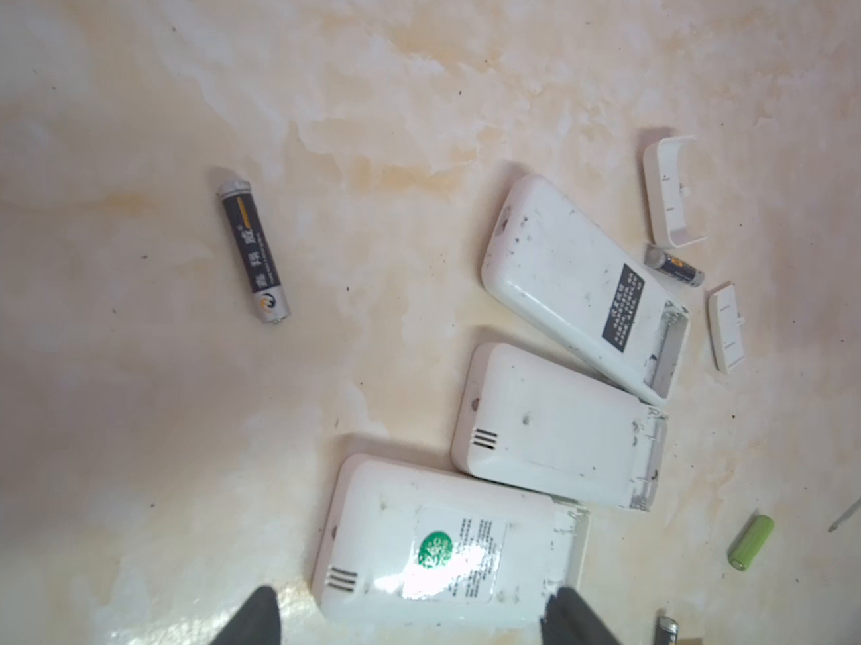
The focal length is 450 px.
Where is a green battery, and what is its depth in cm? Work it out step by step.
Position in the image: (757, 532)
Edges: (733, 567), (767, 516)
Size in pixels = √((767 − 733)² + (567 − 516)²) = 61 px
Physical size ≈ 4.3 cm
Depth = focal length × physical size / size in pixels = 450 × 4.3 / 61 = 31.7 cm
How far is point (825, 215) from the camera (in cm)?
35.5
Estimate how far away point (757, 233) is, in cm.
30.6
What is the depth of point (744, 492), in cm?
30.3
